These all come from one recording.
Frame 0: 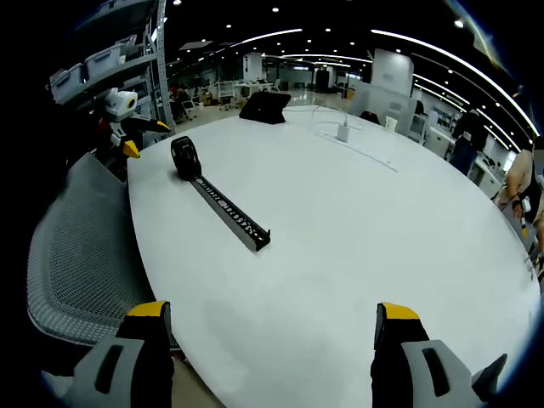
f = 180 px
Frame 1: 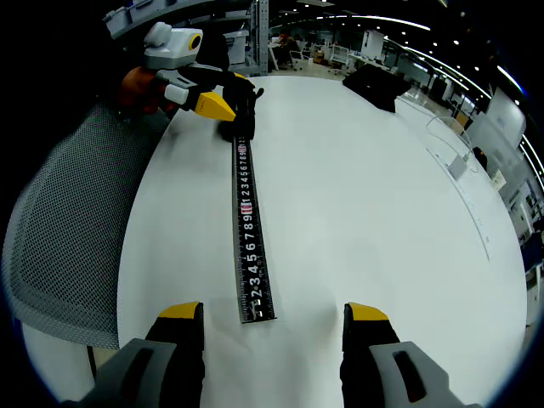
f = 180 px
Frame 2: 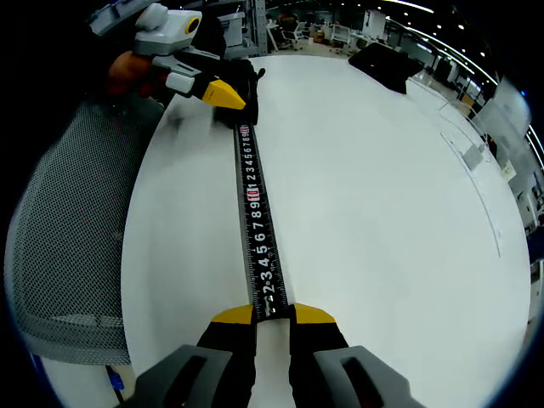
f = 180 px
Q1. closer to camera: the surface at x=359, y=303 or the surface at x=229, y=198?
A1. the surface at x=359, y=303

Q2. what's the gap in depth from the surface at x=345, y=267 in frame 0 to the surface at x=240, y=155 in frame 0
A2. 21.5 cm

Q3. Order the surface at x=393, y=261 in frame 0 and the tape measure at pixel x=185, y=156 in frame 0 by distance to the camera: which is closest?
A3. the surface at x=393, y=261 in frame 0

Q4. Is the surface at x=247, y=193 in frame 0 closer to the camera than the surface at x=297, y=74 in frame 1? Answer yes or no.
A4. yes

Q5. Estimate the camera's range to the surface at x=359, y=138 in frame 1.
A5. 26.5 cm

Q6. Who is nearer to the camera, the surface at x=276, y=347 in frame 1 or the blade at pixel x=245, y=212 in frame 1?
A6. the surface at x=276, y=347 in frame 1

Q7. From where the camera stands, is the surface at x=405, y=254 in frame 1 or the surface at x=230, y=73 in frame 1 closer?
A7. the surface at x=405, y=254 in frame 1

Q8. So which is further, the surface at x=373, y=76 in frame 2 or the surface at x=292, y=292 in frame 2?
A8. the surface at x=373, y=76 in frame 2

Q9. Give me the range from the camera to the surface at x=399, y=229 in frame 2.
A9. 14.9 cm

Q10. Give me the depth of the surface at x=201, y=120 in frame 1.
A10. 29.0 cm

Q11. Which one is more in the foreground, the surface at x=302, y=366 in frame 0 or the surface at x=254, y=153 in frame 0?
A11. the surface at x=302, y=366 in frame 0

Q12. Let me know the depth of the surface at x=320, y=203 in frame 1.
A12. 18.7 cm

